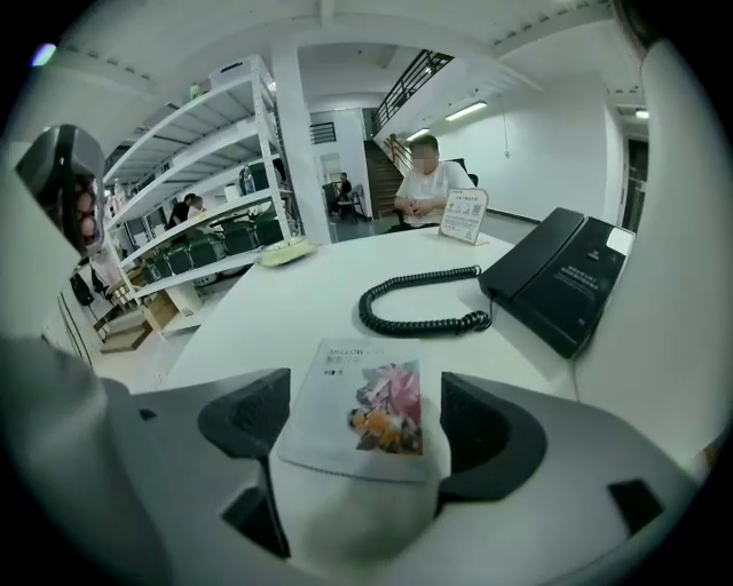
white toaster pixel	can't see any white toaster
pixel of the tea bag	(364, 404)
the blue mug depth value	no blue mug in this image
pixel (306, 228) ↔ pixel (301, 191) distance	33.1 centimeters
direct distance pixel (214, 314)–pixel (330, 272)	20.7 centimeters
